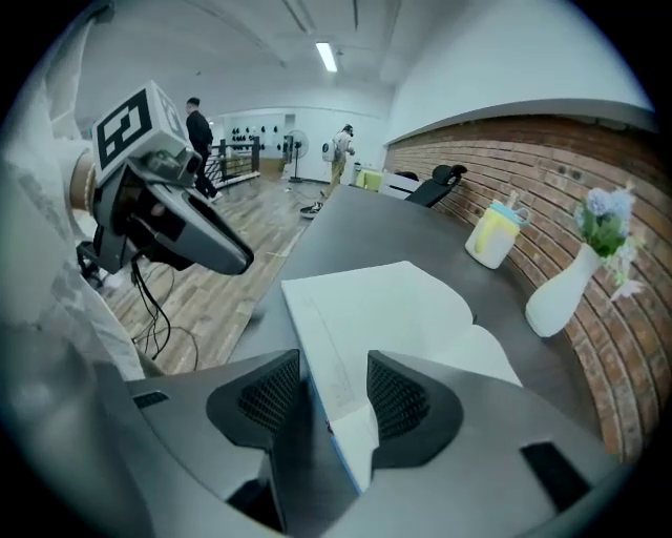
### Find the distance between the point at 234,281 and the camera. [inches] Format: JSON
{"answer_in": 43.9}

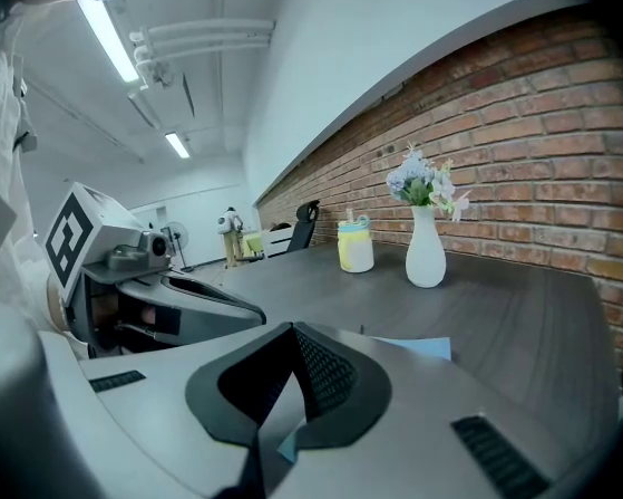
### Find the distance between the point at 446,257 and the camera. [inches] Format: JSON
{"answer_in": 20.3}

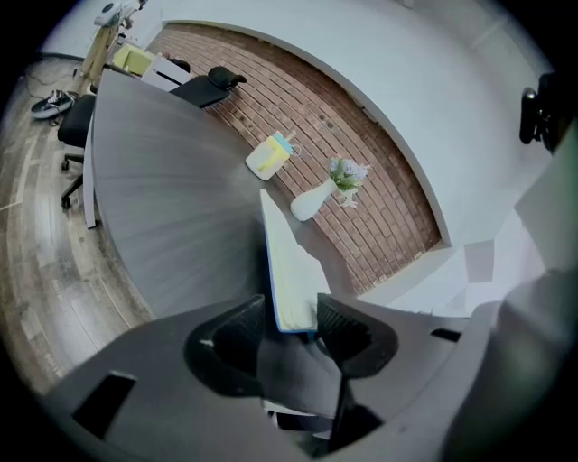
### Find the distance between the point at 340,119 and the camera. [inches] Format: JSON
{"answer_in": 25.4}

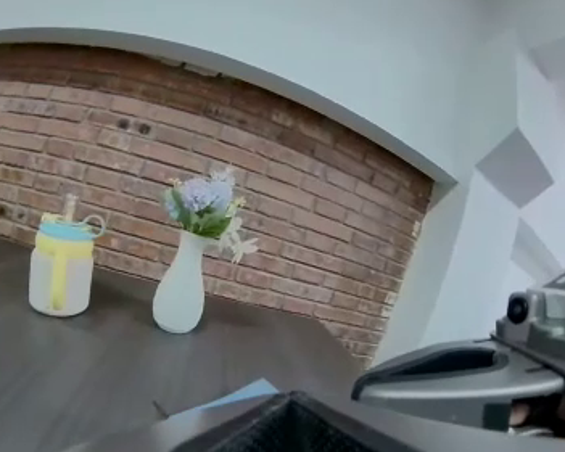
### Find the distance between the point at 438,211 and the camera. [inches] Format: JSON
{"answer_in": 34.8}

